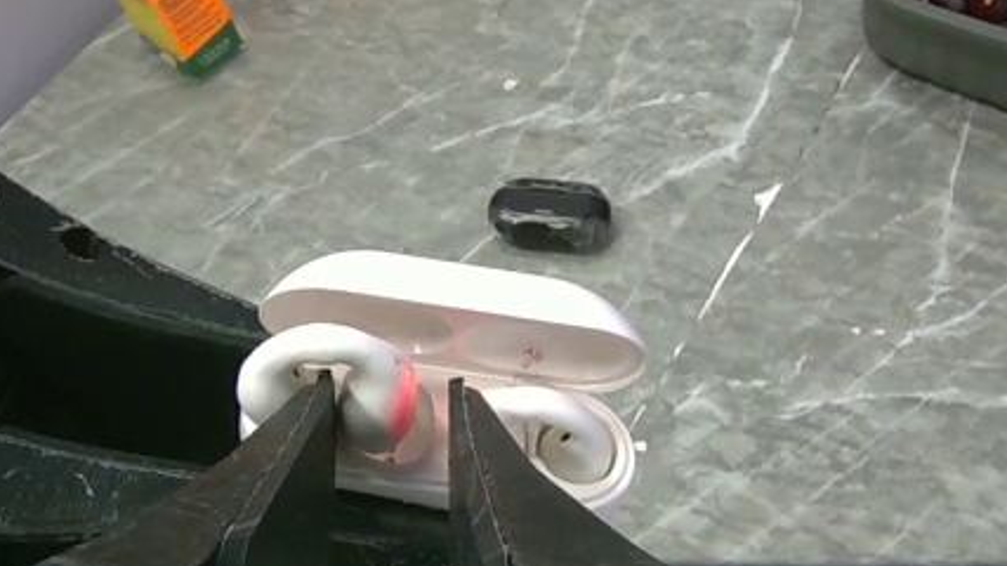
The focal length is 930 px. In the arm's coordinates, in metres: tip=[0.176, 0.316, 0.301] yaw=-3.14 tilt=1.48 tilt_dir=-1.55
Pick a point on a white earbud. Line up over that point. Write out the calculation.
White earbud: pixel (385, 406)
Going straight down, the gripper lands at: (387, 409)
Error right in the picture ≈ 0.000 m
Error up in the picture ≈ 0.000 m
Picture right, in the arm's axes = (cos(yaw), sin(yaw)) = (cos(-3.14), sin(-3.14)) = (-1.000, -0.002)
Picture up, in the arm's axes = (-sin(yaw), cos(yaw)) = (0.002, -1.000)
Move = error right × picture right + error up × picture up = 0.000 × (-1.000, -0.002) + 0.000 × (0.002, -1.000) = (0.000, 0.000) m
Goal = tip + move = (0.176, 0.316) + (0.000, 0.000) = (0.176, 0.316) m
Distance to move = √(0.000² + 0.000²) = 0.000 m
Lined up before moving (within 0.02 m)? 0.000 < 0.02, so yes
